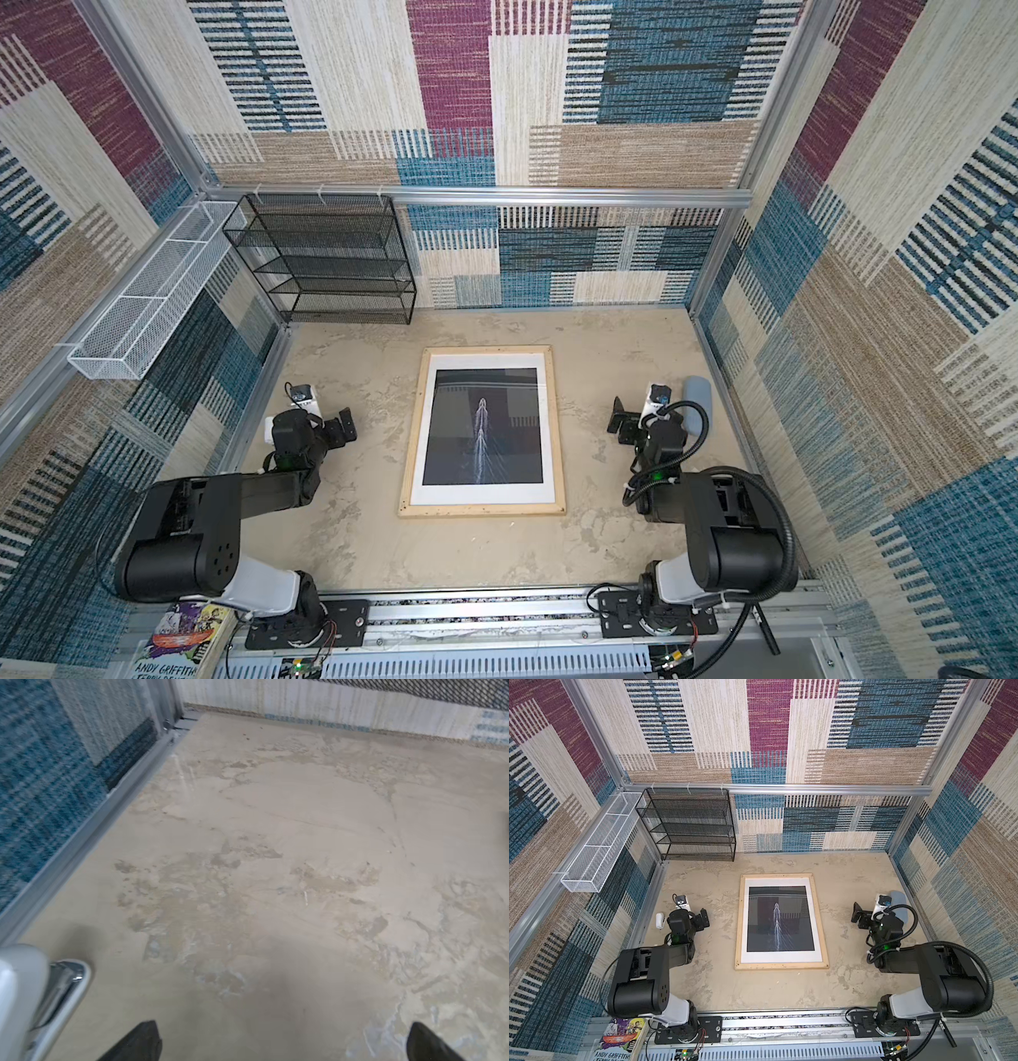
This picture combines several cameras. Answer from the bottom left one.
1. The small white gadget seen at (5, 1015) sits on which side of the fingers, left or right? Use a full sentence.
To line up with the small white gadget seen at (5, 1015), the gripper must shift left.
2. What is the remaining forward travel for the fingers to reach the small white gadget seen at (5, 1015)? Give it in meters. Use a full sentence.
The approach depth from the fingertips to the small white gadget seen at (5, 1015) is about 0.020 meters.
